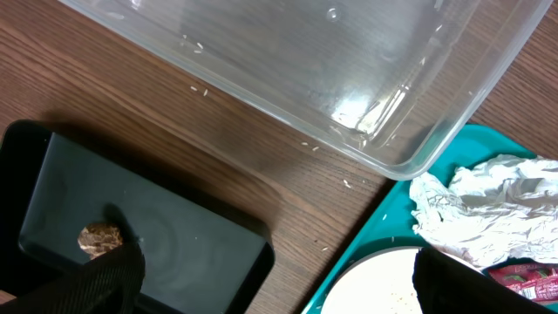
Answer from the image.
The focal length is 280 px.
Input: Can you tell me the distance from the gripper's fingers to the teal tray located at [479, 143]?
a) 135 millimeters
b) 258 millimeters
Output: b
